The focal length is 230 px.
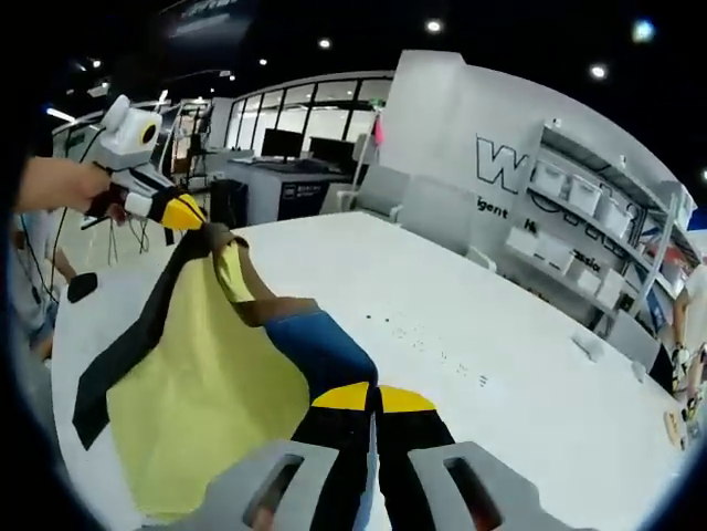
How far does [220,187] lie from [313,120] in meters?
2.434

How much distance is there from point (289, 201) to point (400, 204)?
3.496 feet

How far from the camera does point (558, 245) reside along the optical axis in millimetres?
1505

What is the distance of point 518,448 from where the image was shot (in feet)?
0.681

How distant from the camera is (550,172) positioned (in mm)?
1273

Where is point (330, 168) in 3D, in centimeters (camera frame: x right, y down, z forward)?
(-37.8, -112.9, 223.7)

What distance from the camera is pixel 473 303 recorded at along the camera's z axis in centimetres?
54.5

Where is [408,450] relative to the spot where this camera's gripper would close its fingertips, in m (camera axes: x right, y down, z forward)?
(0.001, -0.002, -0.071)

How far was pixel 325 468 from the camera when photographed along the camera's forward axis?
1.85 inches

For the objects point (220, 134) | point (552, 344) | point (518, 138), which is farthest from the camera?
point (220, 134)

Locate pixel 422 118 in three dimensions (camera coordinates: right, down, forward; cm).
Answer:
(57.7, -164.2, 197.7)

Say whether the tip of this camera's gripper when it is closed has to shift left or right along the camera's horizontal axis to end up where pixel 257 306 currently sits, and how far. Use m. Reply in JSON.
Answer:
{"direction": "left", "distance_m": 0.083}

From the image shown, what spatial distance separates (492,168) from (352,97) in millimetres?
2511

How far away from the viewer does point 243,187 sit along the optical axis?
2.049 meters

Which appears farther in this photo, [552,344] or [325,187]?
[325,187]

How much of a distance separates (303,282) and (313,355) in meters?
0.341

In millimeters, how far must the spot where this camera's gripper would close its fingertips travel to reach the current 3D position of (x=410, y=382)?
202

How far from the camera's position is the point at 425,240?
914mm

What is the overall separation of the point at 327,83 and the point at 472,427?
4705 millimetres

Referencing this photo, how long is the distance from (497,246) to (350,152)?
2280 mm

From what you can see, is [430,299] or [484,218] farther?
[484,218]

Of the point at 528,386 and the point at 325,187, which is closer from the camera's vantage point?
the point at 528,386

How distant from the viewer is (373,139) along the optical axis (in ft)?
7.289

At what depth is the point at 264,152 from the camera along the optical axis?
2.299 meters

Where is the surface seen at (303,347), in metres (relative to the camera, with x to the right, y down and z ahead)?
(-0.037, 0.042, 0.129)

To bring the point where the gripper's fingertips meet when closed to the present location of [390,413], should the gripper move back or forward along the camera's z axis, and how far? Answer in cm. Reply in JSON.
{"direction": "back", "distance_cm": 4.9}

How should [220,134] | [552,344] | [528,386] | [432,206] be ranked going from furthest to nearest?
[220,134] > [432,206] > [552,344] > [528,386]
